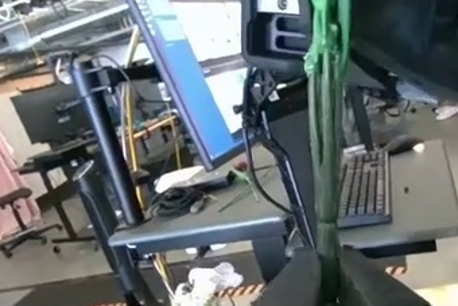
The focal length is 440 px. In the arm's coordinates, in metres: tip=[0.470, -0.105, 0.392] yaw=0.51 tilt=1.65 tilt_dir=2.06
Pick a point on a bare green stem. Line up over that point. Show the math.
Bare green stem: pixel (325, 201)
Going straight down, the gripper lands at: (328, 267)
Offset right in the image ≈ 0.003 m
Offset up in the image ≈ -0.005 m, ignoring height (the point only appears above the landing spot because of the viewpoint)
Image right, in the arm's axes = (cos(yaw), sin(yaw)) = (cos(0.51), sin(0.51)) = (0.873, 0.488)
Image up, in the arm's axes = (-sin(yaw), cos(yaw)) = (-0.488, 0.873)
Move = offset right × image right + offset up × image up = 0.003 × (0.873, 0.488) + (-0.005) × (-0.488, 0.873) = (0.005, -0.003) m
Target = tip + move = (0.470, -0.105) + (0.005, -0.003) = (0.475, -0.108) m
Length of the move = √(0.005² + (-0.003)²) = 0.006 m
Lined up before the move (within 0.02 m)? 0.006 < 0.02, so yes
